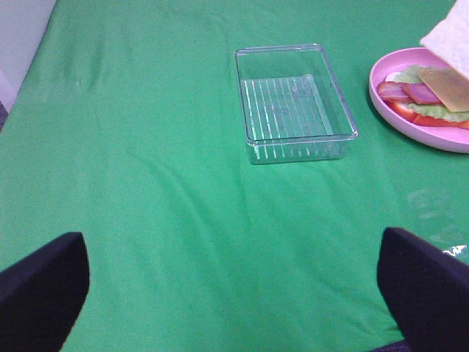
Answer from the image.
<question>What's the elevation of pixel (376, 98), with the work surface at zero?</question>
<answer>Its height is 29 millimeters.</answer>
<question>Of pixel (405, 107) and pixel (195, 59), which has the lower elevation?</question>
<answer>It's pixel (195, 59).</answer>
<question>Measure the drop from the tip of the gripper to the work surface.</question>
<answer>The drop is 245 millimeters.</answer>
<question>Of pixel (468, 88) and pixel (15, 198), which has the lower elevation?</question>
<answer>It's pixel (15, 198).</answer>
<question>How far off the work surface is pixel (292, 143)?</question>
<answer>It's 37 millimeters up.</answer>
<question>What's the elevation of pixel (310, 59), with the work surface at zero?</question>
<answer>Its height is 31 millimeters.</answer>
